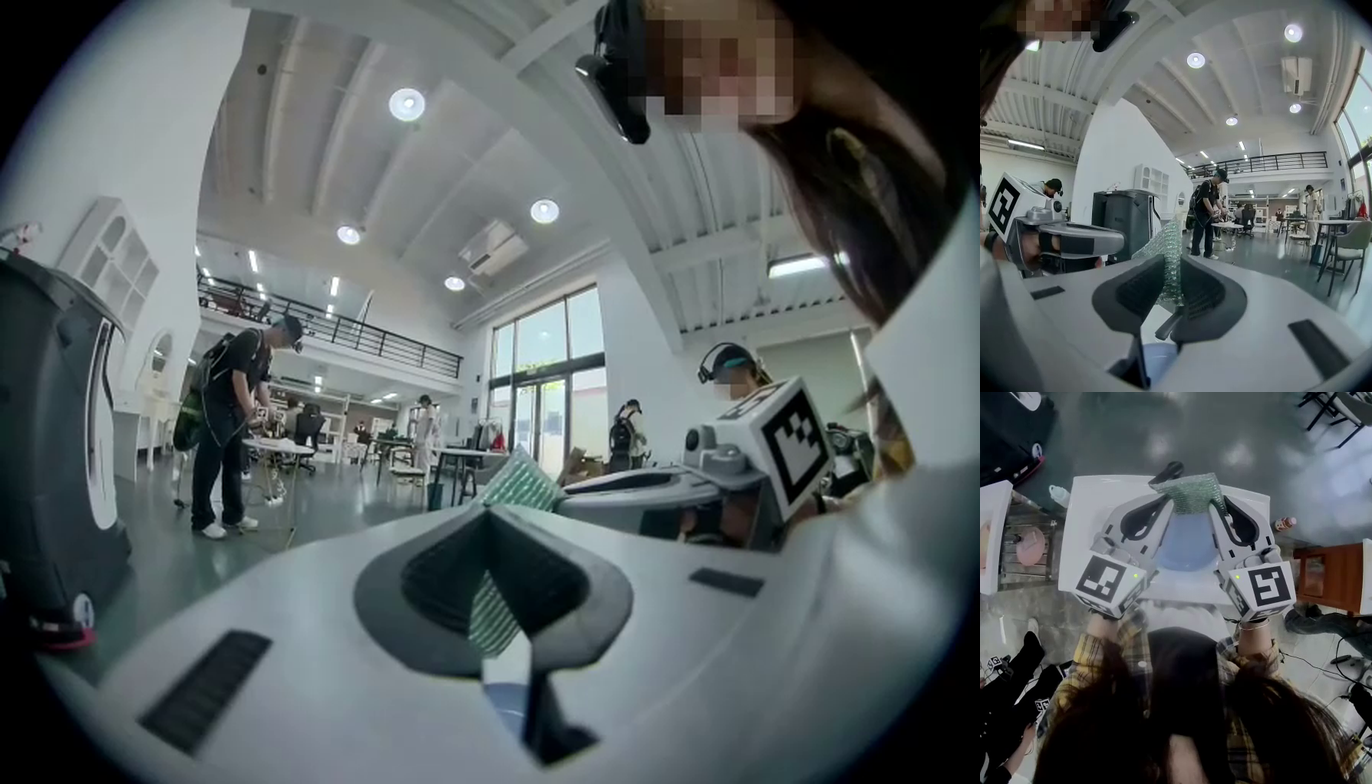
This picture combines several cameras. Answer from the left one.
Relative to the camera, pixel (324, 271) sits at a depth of 487.6 cm.
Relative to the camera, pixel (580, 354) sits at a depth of 454.9 cm.
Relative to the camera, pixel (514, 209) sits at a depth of 410.5 cm.
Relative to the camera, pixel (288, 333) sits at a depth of 131.6 cm.
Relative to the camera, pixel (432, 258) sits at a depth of 581.7 cm.
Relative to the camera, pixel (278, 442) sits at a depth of 110.3 cm.
